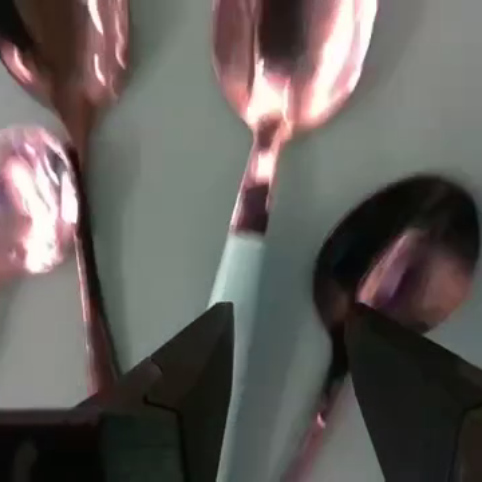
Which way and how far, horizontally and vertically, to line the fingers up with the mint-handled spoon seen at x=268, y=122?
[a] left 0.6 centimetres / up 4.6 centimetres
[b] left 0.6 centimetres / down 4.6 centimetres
a
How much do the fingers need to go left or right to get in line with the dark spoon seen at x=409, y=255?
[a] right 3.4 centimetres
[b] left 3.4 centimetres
a
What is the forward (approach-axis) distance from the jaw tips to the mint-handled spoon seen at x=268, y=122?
2.5 centimetres
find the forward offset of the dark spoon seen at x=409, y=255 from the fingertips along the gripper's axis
1.6 centimetres
